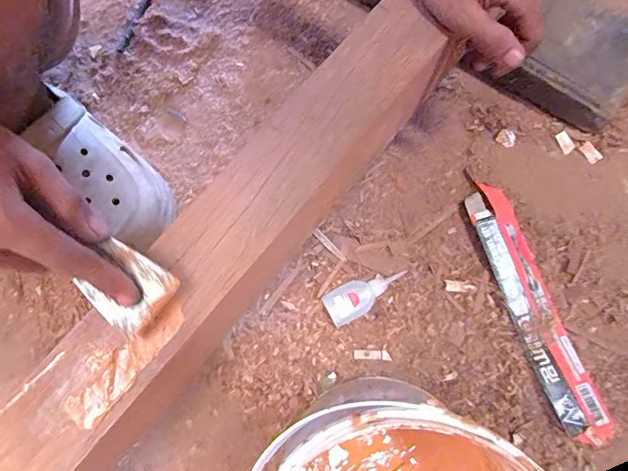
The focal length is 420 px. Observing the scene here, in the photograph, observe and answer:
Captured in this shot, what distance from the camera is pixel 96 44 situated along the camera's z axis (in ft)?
1.751

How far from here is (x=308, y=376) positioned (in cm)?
39.9

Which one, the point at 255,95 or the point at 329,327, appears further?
the point at 255,95

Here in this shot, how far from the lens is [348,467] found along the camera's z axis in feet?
1.137

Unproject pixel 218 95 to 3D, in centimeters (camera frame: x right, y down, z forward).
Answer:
(-11.8, -17.3, 51.3)

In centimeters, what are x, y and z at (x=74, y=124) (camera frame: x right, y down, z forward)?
(-24.2, -11.2, 41.1)

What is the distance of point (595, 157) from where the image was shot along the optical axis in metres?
0.493

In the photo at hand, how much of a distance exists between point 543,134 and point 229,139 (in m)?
0.362

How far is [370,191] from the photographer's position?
0.484 m

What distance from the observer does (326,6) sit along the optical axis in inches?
21.81

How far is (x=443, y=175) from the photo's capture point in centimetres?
49.0

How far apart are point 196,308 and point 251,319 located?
0.144 m

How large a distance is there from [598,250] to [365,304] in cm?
25.3

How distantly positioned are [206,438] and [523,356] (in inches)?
12.49

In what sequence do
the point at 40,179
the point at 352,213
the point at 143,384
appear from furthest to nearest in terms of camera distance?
the point at 352,213 → the point at 143,384 → the point at 40,179

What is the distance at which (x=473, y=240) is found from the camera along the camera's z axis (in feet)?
1.508

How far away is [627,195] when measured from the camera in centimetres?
48.4

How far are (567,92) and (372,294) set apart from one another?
0.304 metres

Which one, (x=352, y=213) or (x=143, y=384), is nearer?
(x=143, y=384)

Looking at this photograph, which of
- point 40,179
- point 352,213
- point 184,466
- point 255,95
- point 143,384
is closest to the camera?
point 40,179

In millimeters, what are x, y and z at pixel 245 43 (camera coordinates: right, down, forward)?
(-89, -246, 536)

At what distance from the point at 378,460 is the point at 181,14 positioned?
0.567 metres

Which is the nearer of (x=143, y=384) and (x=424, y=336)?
(x=143, y=384)
